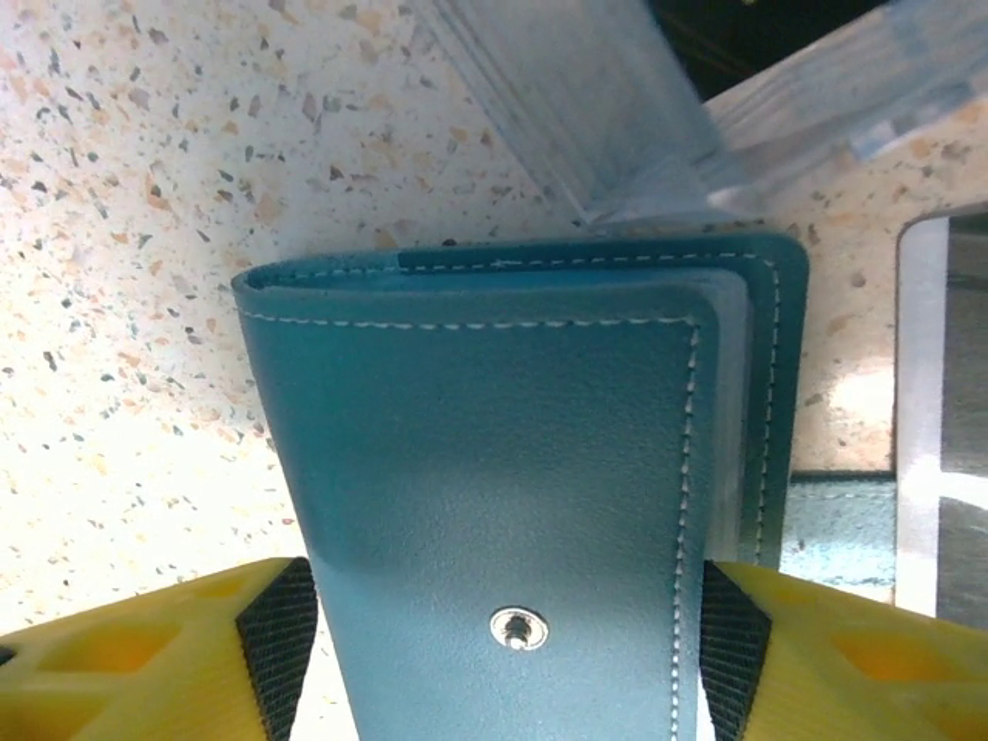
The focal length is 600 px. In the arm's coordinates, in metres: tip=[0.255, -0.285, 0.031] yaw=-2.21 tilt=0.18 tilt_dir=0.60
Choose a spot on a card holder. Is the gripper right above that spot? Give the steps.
Card holder: pixel (494, 480)
Going straight down, the gripper lands at: (502, 590)
Gap right in the picture ≈ 0.000 m
Gap up in the picture ≈ 0.022 m
Picture right, in the arm's axes = (cos(yaw), sin(yaw)) = (cos(-2.21), sin(-2.21)) = (-0.597, -0.803)
Picture up, in the arm's axes = (-sin(yaw), cos(yaw)) = (0.803, -0.597)
Move = gap right × picture right + gap up × picture up = 0.000 × (-0.597, -0.803) + 0.022 × (0.803, -0.597) = (0.018, -0.013) m
Target = tip + move = (0.255, -0.285) + (0.018, -0.013) = (0.273, -0.298) m
Distance to move = √(0.018² + (-0.013)²) = 0.022 m
Lined up (within 0.02 m)? 0.022 ≥ 0.02, so no
